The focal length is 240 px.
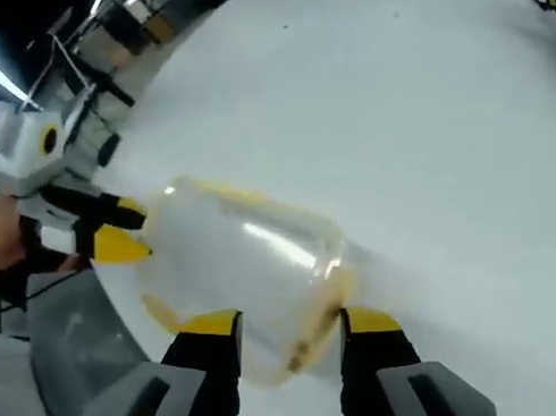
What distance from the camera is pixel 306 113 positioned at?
0.258 m

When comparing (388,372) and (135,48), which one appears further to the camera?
(135,48)

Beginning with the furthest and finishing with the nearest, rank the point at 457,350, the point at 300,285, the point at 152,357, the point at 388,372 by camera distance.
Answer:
the point at 152,357, the point at 300,285, the point at 457,350, the point at 388,372

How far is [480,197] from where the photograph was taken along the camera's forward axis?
5.71 inches

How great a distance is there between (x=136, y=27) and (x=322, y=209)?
556.4 centimetres

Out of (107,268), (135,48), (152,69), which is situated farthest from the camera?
(135,48)

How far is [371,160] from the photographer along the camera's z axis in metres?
0.204

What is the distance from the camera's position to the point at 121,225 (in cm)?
20.9

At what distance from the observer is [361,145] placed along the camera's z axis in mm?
214

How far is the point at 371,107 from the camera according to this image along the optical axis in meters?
0.223

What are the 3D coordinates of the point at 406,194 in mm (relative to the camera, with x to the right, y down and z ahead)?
(106, -10, 179)

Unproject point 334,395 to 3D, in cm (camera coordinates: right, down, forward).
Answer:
(4.3, 15.2, 14.6)

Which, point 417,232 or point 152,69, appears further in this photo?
point 152,69

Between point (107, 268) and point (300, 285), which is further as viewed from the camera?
point (107, 268)

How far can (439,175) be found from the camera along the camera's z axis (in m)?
0.169

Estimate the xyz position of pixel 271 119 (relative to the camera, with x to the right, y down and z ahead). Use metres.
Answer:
(-0.008, -0.108, 0.281)

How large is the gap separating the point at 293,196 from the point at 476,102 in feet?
0.722

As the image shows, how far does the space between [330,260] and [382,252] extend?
0.043 m

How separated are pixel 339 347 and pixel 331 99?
0.251m

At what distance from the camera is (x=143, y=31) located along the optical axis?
11.001 feet

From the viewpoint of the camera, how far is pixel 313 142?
24.0 centimetres

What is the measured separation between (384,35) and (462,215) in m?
0.273

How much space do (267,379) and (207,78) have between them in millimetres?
492
